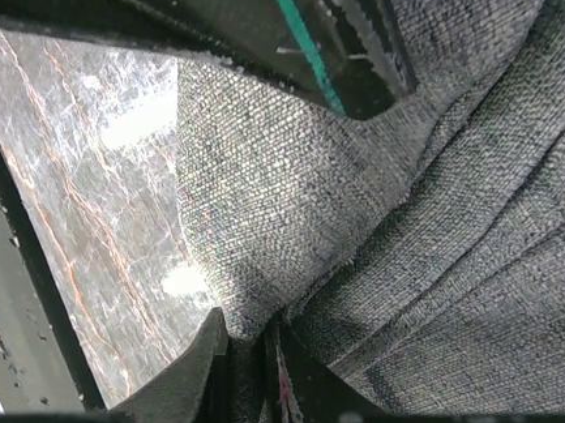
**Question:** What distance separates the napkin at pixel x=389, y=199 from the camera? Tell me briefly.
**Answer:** Close to 0.118 meters.

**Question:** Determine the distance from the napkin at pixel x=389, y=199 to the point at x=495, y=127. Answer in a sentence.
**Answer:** They're about 0.026 meters apart.

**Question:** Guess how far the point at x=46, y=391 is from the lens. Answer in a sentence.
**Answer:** I'd say 0.285 meters.

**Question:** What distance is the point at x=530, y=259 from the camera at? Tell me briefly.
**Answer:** Approximately 0.117 meters.

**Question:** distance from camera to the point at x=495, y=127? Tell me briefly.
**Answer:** Roughly 0.112 meters from the viewpoint.

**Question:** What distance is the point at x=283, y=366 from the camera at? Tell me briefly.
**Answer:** About 0.099 meters from the camera.

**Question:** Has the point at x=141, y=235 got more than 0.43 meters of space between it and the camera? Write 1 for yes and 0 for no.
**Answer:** 0

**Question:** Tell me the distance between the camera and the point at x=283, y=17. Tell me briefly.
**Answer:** Looks like 0.063 meters.

